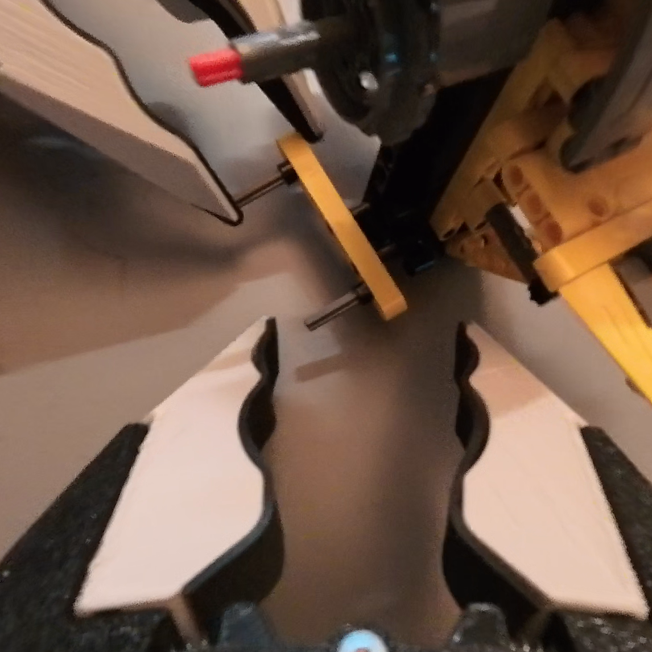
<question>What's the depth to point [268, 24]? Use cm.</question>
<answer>Approximately 13.8cm.</answer>
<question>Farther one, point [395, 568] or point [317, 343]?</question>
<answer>Point [317, 343].</answer>
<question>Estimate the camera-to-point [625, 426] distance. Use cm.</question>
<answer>Approximately 16.0cm.</answer>
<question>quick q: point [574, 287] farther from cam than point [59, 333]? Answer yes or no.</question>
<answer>No.</answer>
